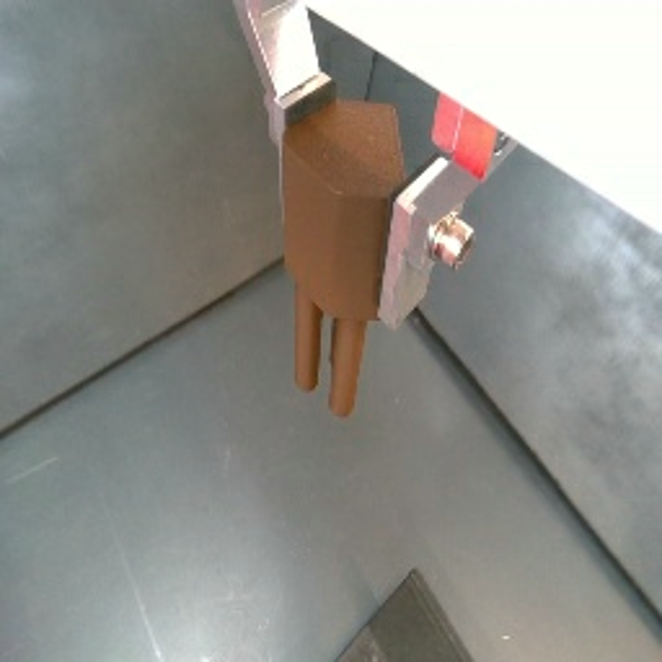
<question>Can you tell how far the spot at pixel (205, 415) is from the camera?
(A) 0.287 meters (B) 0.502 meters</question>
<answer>(A)</answer>
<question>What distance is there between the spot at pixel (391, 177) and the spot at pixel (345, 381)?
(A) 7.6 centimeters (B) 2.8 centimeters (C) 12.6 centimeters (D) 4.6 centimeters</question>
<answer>(A)</answer>
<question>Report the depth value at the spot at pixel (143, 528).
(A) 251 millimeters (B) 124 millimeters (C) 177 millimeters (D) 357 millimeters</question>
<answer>(A)</answer>
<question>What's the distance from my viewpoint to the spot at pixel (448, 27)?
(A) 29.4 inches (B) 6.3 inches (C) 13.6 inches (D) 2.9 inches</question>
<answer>(D)</answer>
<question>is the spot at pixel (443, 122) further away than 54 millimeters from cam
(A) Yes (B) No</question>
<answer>(A)</answer>
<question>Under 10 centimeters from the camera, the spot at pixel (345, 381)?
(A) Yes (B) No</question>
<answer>(B)</answer>
